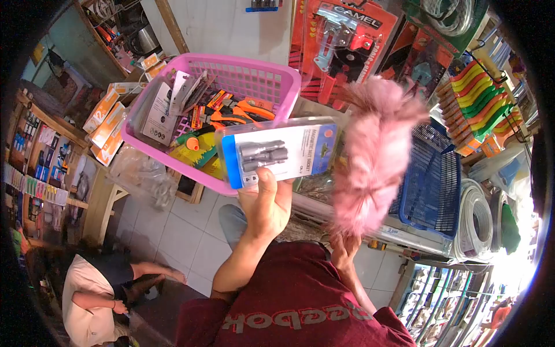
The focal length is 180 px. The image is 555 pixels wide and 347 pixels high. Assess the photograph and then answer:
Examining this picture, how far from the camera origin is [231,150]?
0.166 metres

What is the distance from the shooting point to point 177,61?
15.04 inches

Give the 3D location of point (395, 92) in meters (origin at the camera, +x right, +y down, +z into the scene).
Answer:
(0.119, -0.081, 0.133)

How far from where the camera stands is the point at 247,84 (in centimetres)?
44.0

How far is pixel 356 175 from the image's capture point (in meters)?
0.181

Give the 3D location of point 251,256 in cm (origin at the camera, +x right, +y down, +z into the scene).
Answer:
(-3.7, 12.8, 25.5)

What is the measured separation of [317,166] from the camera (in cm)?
21.4

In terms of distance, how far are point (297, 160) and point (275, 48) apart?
47.6cm

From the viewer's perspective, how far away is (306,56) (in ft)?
0.773

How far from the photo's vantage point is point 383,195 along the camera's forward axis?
205 mm

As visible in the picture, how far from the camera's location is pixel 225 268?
29.0 centimetres

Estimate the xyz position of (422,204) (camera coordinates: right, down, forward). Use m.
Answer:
(0.447, 0.093, 0.396)

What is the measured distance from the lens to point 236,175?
0.602 feet
